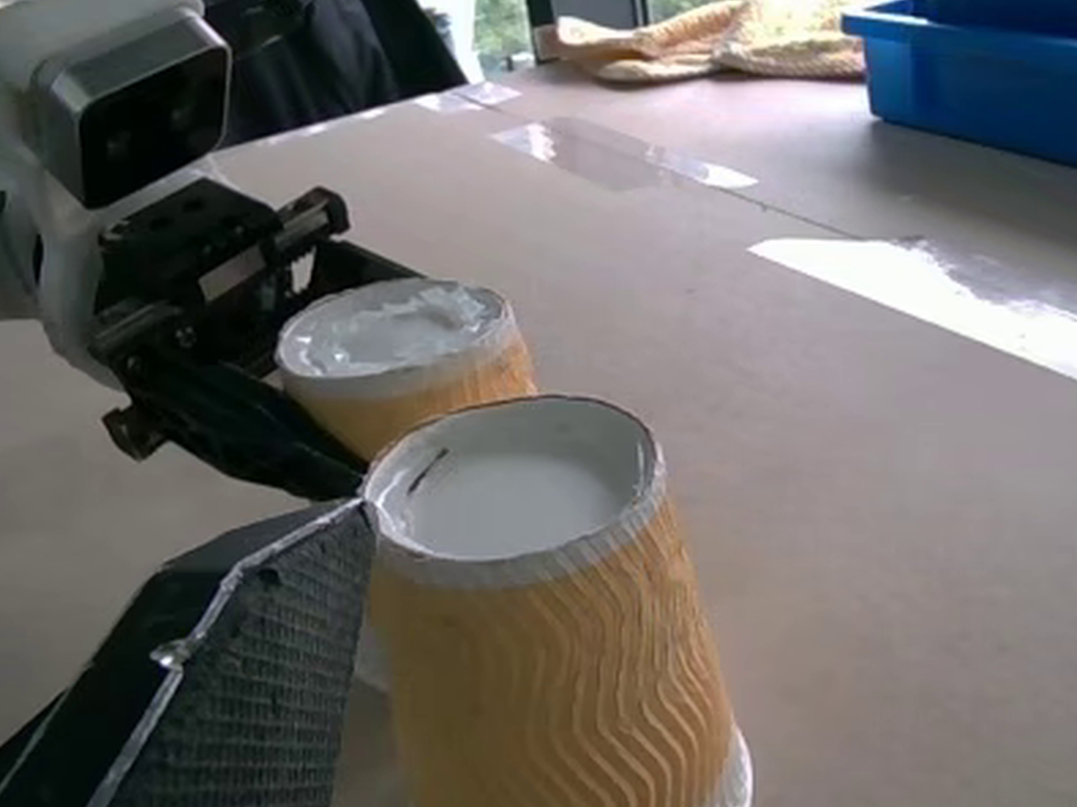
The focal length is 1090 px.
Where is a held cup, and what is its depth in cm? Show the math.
Position in the image: (391, 372)
Edge pixels: (299, 400), (510, 310)
Span in the image = √((510 − 299)² + (400 − 310)²) = 229 px
Actual span ≈ 5.0 cm
Distance from the camera = focal length × actual span ÷ span in the image = 1090 × 5.0 ÷ 229 = 23.8 cm
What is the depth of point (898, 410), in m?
0.34
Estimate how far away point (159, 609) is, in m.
0.07
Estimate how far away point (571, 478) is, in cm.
19.2
